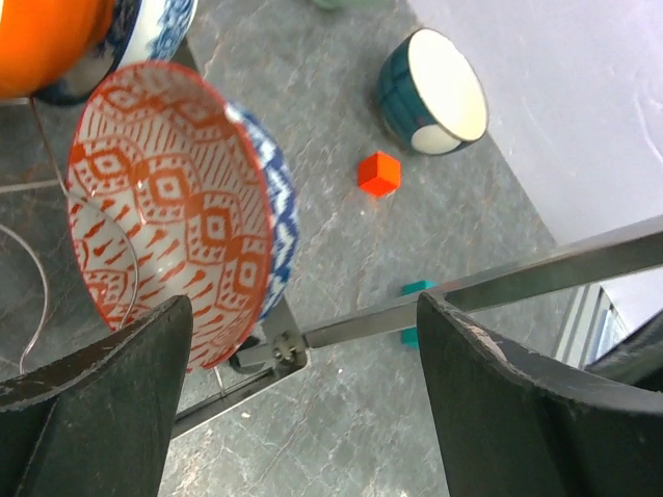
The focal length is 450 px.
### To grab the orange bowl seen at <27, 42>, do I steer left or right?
left

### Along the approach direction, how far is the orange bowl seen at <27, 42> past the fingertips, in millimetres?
64 millimetres

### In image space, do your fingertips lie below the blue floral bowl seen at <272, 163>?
yes

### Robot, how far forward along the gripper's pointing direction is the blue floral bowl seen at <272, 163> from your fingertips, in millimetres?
34 millimetres

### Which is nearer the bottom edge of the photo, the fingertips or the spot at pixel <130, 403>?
the spot at pixel <130, 403>

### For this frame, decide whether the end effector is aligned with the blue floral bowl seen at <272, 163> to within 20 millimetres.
no

